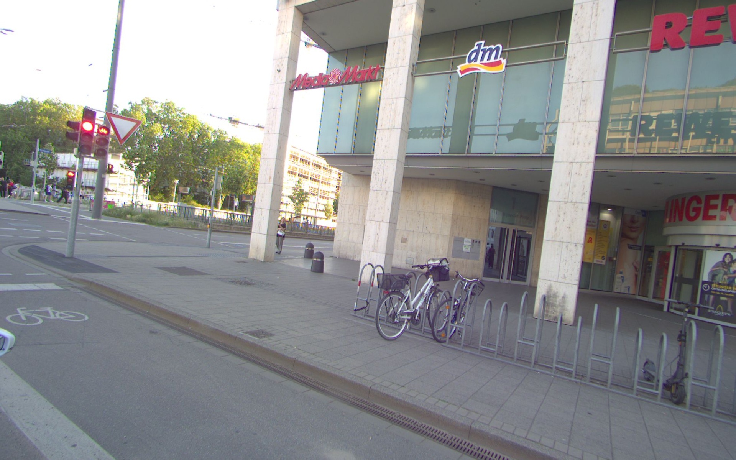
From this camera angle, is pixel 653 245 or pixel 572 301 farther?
pixel 653 245

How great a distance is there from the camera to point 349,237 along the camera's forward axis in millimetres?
19181

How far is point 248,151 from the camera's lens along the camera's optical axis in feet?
260

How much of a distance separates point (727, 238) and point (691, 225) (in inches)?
40.8

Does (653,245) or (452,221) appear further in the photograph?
(653,245)

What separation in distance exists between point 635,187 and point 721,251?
313 cm

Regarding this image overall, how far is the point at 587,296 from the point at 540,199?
455cm

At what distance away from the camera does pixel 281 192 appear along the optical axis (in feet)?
47.2

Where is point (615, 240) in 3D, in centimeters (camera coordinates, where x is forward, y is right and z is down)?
(1991, 1294, 3)

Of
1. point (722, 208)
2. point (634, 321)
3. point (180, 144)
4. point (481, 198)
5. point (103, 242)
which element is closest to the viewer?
point (634, 321)

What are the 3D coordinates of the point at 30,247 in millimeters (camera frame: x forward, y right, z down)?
(10469, -9400, 203)

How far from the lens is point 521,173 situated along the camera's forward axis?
13.6m

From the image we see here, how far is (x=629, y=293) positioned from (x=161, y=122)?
8408cm

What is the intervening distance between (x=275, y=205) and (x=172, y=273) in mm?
5391

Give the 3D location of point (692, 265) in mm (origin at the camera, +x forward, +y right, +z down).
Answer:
(15810, 13505, 989)

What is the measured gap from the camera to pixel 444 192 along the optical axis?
1699 centimetres

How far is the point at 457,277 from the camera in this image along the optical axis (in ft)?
20.7

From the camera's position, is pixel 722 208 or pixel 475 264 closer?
pixel 722 208

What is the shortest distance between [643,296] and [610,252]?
9.13 ft

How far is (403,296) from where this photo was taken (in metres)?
5.78

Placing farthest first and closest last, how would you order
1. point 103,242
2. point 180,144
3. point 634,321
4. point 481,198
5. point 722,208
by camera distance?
1. point 180,144
2. point 481,198
3. point 103,242
4. point 722,208
5. point 634,321

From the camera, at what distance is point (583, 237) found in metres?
8.68

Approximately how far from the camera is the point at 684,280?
13.4m
